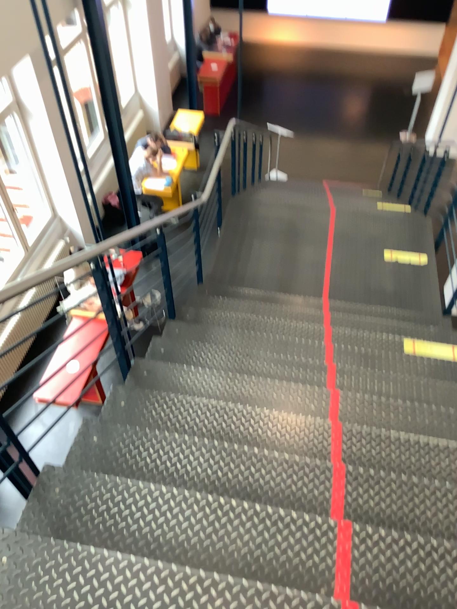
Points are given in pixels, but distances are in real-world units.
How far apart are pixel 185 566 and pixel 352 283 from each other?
353 centimetres

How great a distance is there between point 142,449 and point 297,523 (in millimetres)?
736

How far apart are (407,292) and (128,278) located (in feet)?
9.50

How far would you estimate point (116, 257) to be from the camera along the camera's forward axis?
2.61 m

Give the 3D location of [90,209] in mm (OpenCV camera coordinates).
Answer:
(-647, -420, 2357)

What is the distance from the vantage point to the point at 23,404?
1774 millimetres

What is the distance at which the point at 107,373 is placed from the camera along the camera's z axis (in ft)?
8.51

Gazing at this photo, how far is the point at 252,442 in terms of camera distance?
7.52 feet

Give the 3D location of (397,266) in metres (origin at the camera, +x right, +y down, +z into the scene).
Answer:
(1.70, -0.32, 4.98)

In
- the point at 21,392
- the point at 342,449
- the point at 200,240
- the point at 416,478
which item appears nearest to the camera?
the point at 21,392

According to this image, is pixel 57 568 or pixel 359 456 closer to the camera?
pixel 57 568

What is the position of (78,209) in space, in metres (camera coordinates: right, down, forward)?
(-0.68, -0.41, 2.28)

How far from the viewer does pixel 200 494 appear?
192 centimetres

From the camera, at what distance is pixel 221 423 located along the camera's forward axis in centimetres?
243

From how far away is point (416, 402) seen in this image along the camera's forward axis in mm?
2760

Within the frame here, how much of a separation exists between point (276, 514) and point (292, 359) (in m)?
1.45

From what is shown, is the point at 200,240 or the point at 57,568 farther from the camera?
the point at 200,240

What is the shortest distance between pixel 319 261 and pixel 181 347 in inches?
86.2

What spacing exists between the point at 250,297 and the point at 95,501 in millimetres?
2746

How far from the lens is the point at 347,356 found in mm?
3344

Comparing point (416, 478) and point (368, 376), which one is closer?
point (416, 478)

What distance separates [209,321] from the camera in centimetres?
376

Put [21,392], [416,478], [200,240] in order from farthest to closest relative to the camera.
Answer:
[200,240] > [416,478] > [21,392]
